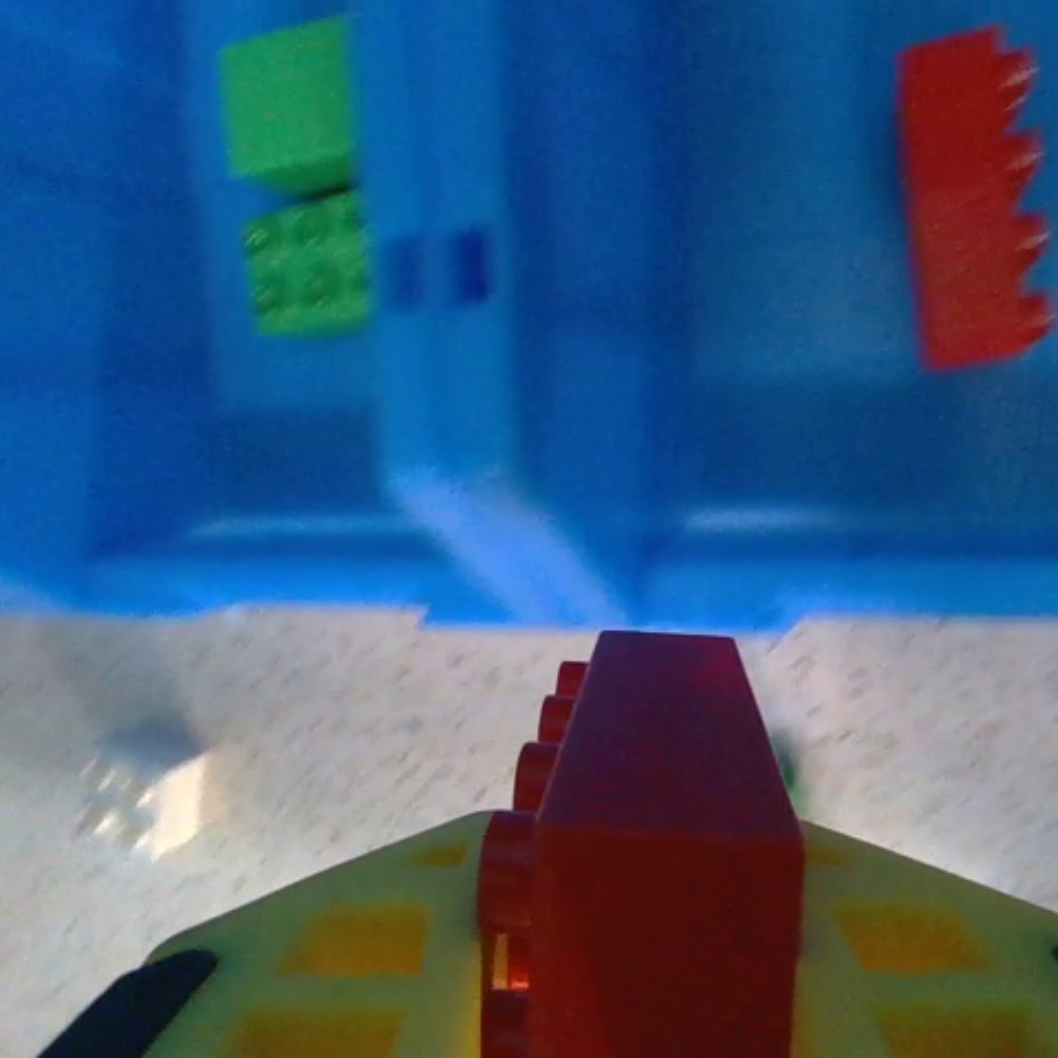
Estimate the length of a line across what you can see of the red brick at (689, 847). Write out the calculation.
True size ≈ 1.9 cm
Opposite edges: (533, 842), (802, 851)
Size in the image = √((802 − 533)² + (851 − 842)²) = 269 px
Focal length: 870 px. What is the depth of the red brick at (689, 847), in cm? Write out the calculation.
Depth = focal length × true size / size in the image = 870 × 1.9 / 269 = 6.1 cm
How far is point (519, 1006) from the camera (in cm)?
6.8
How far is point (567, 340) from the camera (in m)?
0.149
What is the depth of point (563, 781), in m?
0.070
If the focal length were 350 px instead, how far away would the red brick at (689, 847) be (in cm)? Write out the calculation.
Depth = focal length × true size / size in the image = 350 × 1.9 / 269 = 2.5 cm
